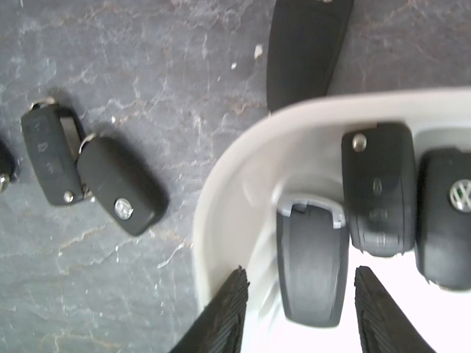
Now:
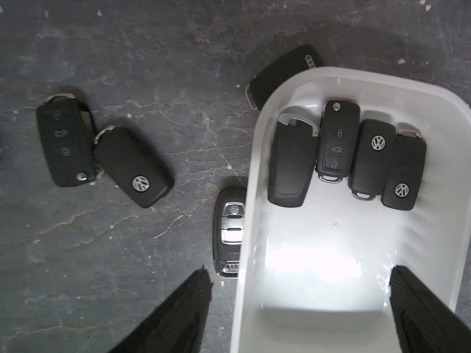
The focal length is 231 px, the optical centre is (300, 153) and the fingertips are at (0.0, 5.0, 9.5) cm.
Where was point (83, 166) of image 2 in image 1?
[68, 184]
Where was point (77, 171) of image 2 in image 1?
[64, 189]
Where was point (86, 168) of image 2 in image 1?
[72, 187]
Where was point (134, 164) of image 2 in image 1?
[114, 184]
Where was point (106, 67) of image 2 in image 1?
[82, 60]
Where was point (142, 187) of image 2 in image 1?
[124, 213]
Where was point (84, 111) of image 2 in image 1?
[67, 118]
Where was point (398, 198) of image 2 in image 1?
out of view
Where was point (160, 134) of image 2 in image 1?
[147, 142]
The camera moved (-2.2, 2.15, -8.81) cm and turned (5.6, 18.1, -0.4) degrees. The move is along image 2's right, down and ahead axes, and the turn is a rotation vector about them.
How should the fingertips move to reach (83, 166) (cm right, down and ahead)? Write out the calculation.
In image 1: (68, 184)
Lens distortion: small
Without the rotation = (68, 184) rotated by (-5.6, -18.1, 0.4) degrees = (-170, 230)
Parallax in x = -170 − 83 = -253 px
Pixels from centre = -170 − 300 = -470 px
Depth = (focal length × move right − pixels from centre × move ahead) / parallax = (231 × (-2.2) − (-470) × (-8.81)) / (-253) = (-508.2 − 4140.7) / (-253) = -4648.9 / (-253) = 18.4 cm
Right of the camera = (x − centre x) × depth / focal length = (83 − 300) × 18.4 / 231 = -17.3 cm
Down from the camera = (y − centre y) × depth / focal length = (166 − 153) × 18.4 / 231 = 1.0 cm
From the fingertips = (right, down, depth) − fingertips = (-17.3, 1.0, 18.4) − (0.0, 5.0, 9.5) = (-17.3, -4.0, 8.9) cm
If I closed now, would that point be between the fingertips? no
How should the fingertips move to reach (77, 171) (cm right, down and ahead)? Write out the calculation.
In image 1: (64, 189)
Lens distortion: small
Without the rotation = (64, 189) rotated by (-5.6, -18.1, 0.4) degrees = (-182, 239)
Parallax in x = -182 − 77 = -259 px
Pixels from centre = -182 − 300 = -482 px
Depth = (focal length × move right − pixels from centre × move ahead) / parallax = (231 × (-2.2) − (-482) × (-8.81)) / (-259) = (-508.2 − 4246.42) / (-259) = -4754.62 / (-259) = 18.4 cm
Right of the camera = (x − centre x) × depth / focal length = (77 − 300) × 18.4 / 231 = -17.8 cm
Down from the camera = (y − centre y) × depth / focal length = (171 − 153) × 18.4 / 231 = 1.4 cm
From the fingertips = (right, down, depth) − fingertips = (-17.8, 1.4, 18.4) − (0.0, 5.0, 9.5) = (-17.8, -3.6, 8.9) cm
If I closed now, would that point be between the fingertips? no
